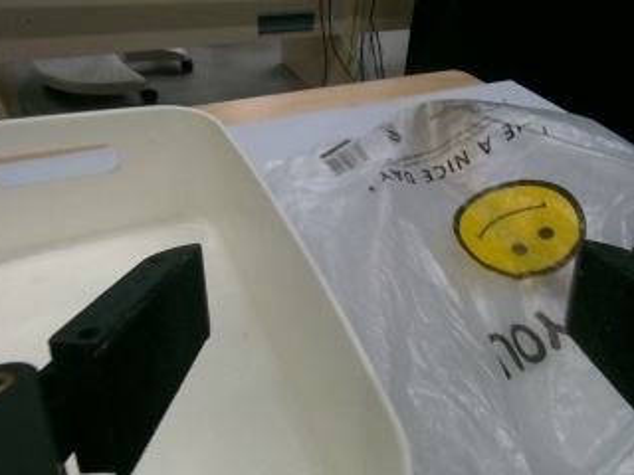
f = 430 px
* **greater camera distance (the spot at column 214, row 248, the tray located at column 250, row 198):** The spot at column 214, row 248
